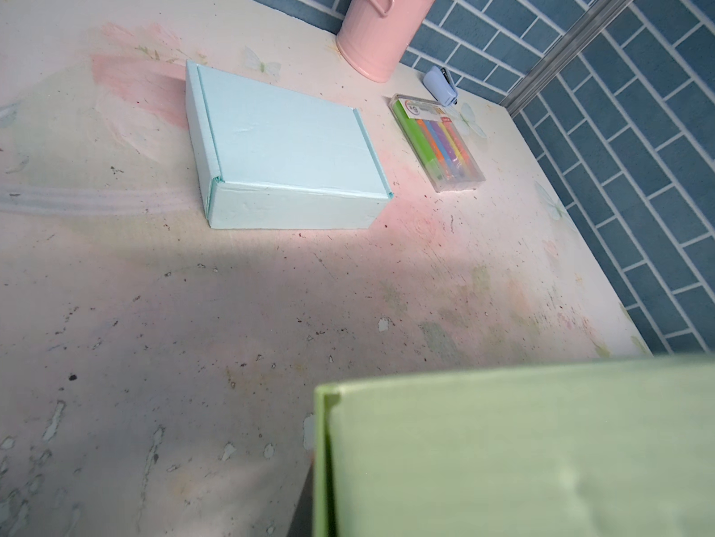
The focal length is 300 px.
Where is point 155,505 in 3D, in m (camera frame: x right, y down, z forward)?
(-0.100, 0.109, 0.133)

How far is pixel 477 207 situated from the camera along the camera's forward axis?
0.451 m

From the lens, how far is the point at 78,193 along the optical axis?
18.0 centimetres

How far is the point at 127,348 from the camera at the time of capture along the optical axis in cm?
15.6

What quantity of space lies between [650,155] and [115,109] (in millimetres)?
805

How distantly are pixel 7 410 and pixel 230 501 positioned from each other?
0.113 m

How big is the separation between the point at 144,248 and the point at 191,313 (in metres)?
0.050

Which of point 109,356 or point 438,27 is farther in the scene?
point 438,27

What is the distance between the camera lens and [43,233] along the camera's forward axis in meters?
0.161

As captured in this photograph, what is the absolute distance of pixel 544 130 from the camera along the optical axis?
74.3cm

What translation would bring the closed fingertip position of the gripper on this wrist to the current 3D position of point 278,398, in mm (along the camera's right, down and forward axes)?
(-44, 21, 97)

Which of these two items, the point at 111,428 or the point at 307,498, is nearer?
the point at 307,498

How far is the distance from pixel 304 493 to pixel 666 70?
0.834m

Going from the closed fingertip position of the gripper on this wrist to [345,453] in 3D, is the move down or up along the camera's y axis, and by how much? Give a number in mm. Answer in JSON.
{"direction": "up", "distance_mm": 26}

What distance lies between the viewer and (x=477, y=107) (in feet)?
2.119

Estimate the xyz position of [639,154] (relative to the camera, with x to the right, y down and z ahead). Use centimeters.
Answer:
(51.4, -19.2, 61.7)

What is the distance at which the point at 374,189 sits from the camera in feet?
0.880

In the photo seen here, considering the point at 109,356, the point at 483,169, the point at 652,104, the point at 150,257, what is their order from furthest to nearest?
the point at 652,104
the point at 483,169
the point at 150,257
the point at 109,356

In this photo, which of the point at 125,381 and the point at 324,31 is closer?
the point at 125,381

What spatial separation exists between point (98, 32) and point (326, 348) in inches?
11.99

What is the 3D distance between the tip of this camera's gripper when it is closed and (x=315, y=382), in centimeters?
11.9

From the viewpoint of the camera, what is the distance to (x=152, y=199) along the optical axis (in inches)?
8.01

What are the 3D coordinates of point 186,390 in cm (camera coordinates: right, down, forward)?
(-10.0, 6.6, 16.2)

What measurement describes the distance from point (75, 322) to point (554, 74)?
0.908 metres

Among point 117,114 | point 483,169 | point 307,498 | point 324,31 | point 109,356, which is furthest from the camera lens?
point 483,169

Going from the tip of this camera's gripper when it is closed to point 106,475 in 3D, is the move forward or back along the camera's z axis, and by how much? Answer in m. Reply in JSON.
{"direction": "forward", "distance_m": 0.039}

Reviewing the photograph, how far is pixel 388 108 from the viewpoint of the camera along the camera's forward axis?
444 millimetres
